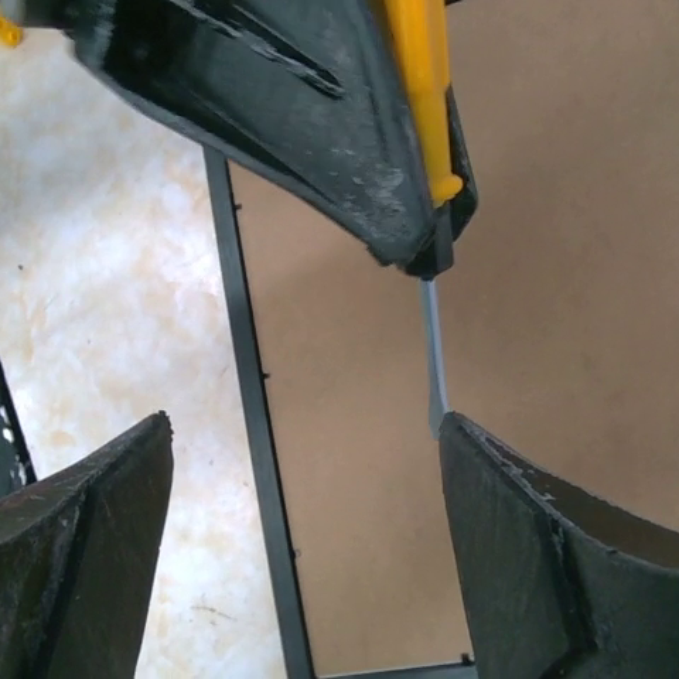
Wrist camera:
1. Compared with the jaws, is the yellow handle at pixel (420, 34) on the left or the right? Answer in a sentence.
I'm going with right.
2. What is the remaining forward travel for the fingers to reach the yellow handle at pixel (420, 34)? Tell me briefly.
4.1 centimeters from the fingertips.
